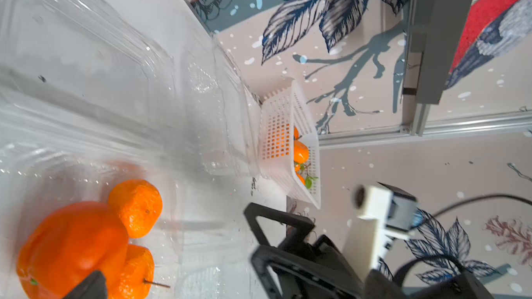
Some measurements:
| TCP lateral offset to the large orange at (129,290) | left by 10 centimeters |
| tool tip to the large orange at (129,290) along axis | 10 centimeters |
